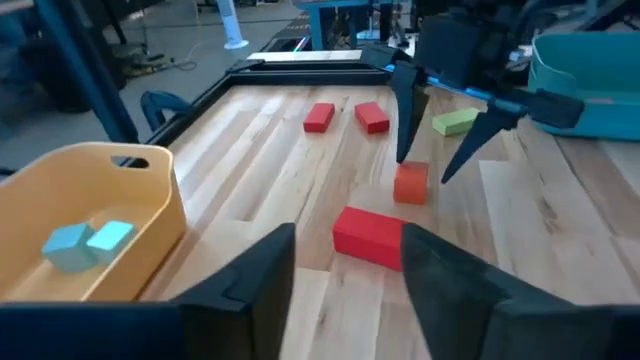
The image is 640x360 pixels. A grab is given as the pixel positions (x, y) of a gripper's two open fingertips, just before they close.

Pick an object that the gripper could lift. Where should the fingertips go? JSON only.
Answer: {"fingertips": [[301, 134], [337, 107]]}

